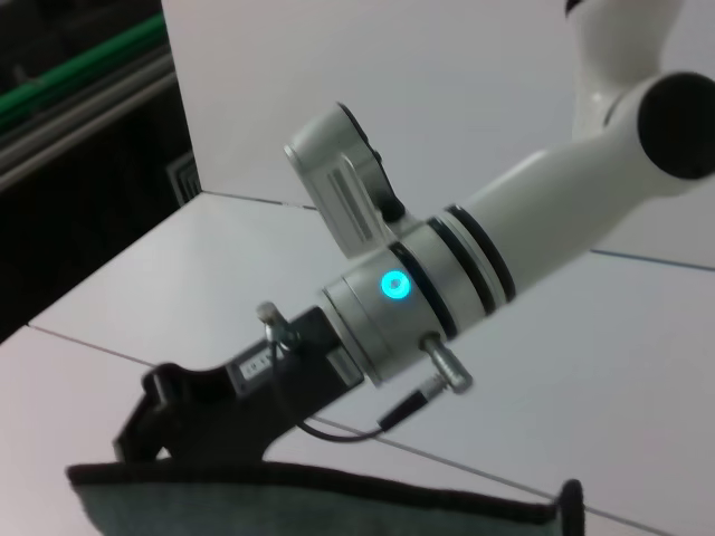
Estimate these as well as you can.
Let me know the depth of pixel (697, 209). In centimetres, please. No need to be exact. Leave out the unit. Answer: 76
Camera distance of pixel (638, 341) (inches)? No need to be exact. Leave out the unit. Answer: 28
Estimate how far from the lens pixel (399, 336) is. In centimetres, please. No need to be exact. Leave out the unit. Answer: 36
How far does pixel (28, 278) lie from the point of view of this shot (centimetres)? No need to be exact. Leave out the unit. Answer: 208
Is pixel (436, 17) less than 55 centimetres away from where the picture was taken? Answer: no
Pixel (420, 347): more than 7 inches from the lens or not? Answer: yes
